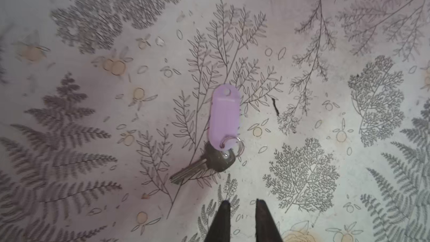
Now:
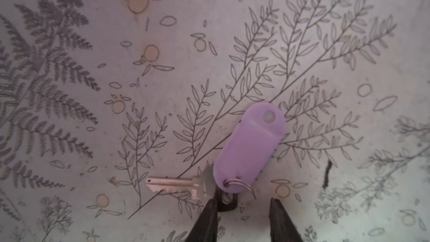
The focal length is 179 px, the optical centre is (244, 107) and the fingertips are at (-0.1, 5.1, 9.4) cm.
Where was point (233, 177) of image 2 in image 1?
[224, 138]
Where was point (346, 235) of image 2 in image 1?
[305, 136]
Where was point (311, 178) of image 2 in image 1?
[268, 114]
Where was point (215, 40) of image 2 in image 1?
[176, 66]
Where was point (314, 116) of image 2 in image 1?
[251, 78]
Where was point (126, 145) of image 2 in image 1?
[145, 163]
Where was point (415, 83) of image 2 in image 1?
[289, 36]
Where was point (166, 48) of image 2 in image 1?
[147, 85]
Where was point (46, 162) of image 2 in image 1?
[84, 215]
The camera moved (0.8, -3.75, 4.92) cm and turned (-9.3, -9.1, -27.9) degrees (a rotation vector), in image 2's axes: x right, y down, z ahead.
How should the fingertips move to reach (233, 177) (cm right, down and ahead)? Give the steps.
In image 1: (224, 138)
Lens distortion: small
Corrected for the turn = (224, 138) rotated by (9.3, 9.1, 27.9) degrees = (247, 104)
Parallax in y = 104 − 177 = -73 px
Pixels from centre = 104 − 107 = -3 px
Depth = (focal length × move down − pixels from centre × move ahead) / parallax = (179 × (-3.75) − (-3) × 4.92) / (-73) = (-671.25 − (-14.76)) / (-73) = -656.49 / (-73) = 9.0 cm
Right of the camera ≈ -0.5 cm
Down from the camera ≈ 3.3 cm
Offset = (right, down, depth) − fingertips = (-0.5, 3.3, 9.0) − (-0.1, 5.1, 9.4) = (-0.4, -1.8, -0.4) cm
Between the fingers? maybe
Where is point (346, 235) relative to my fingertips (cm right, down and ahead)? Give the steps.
In image 1: (305, 136)
Lens distortion: small
Corrected for the turn = (305, 136) rotated by (9.3, 9.1, 27.9) degrees = (321, 142)
Parallax in y = 142 − 235 = -93 px
Pixels from centre = 142 − 107 = 35 px
Depth = (focal length × move down − pixels from centre × move ahead) / parallax = (179 × (-3.75) − 35 × 4.92) / (-93) = (-671.25 − 172.2) / (-93) = -843.45 / (-93) = 9.1 cm
Right of the camera ≈ 5.2 cm
Down from the camera ≈ 6.1 cm
Offset = (right, down, depth) − fingertips = (5.2, 6.1, 9.1) − (-0.1, 5.1, 9.4) = (5.3, 1.0, -0.3) cm
Between the fingers? no
